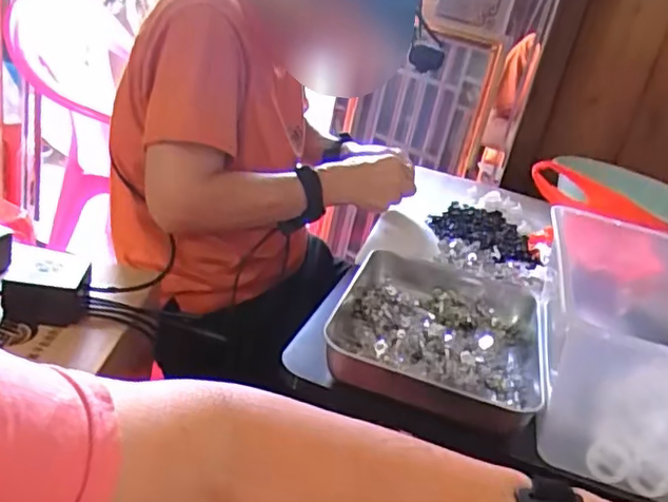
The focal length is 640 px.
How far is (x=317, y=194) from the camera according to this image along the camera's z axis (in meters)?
0.878

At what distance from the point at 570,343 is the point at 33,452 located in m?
0.581

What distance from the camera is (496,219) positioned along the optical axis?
105.7 centimetres

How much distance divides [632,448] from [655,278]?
27.8cm

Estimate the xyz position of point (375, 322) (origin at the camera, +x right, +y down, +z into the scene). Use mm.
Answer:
(43, 74, 667)

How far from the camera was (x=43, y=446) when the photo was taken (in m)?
0.250

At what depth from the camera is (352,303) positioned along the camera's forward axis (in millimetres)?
680

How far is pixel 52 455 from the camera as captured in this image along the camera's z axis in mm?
252

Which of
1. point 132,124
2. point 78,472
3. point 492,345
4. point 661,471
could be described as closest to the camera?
point 78,472

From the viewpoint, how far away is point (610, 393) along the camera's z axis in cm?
62.1

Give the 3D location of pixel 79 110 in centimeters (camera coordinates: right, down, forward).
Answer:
(-65.0, -35.9, 163.0)

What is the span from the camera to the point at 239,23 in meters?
0.772

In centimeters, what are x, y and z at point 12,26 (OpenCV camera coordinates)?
(-79.9, -55.6, 158.4)

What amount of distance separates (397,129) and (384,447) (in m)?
1.598

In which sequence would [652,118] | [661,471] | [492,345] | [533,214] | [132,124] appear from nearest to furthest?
1. [661,471]
2. [492,345]
3. [132,124]
4. [533,214]
5. [652,118]

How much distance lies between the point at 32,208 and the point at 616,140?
64.56 inches

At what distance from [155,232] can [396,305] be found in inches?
14.12

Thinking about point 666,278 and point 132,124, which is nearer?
point 666,278

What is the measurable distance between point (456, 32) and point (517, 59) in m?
0.155

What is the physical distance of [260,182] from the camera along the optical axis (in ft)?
2.684

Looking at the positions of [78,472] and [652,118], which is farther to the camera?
[652,118]

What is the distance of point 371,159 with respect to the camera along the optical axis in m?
0.894

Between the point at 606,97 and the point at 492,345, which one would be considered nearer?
the point at 492,345
